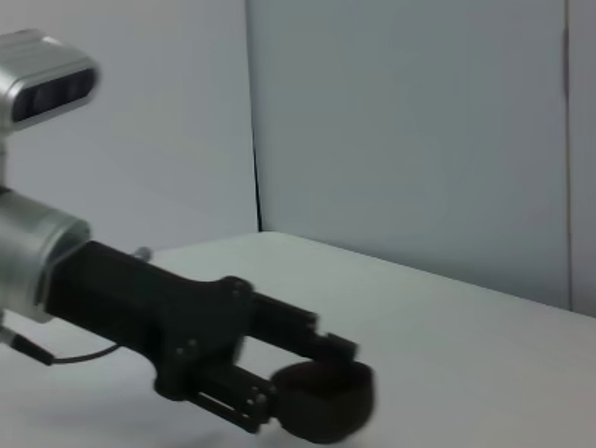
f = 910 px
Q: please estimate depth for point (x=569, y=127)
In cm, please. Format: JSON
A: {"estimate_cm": 67.6}
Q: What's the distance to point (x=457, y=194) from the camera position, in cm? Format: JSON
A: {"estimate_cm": 77.8}
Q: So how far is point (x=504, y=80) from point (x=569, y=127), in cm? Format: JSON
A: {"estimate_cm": 6.8}
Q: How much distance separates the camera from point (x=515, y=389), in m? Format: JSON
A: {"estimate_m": 0.551}
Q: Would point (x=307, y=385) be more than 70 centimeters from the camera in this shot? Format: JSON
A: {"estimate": false}
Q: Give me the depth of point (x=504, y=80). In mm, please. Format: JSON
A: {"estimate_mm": 716}
